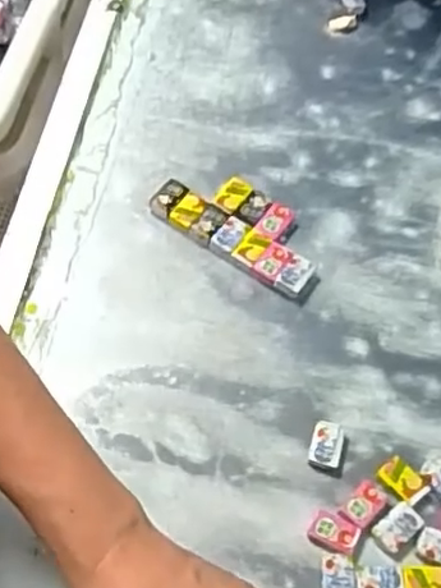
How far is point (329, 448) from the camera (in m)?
0.438
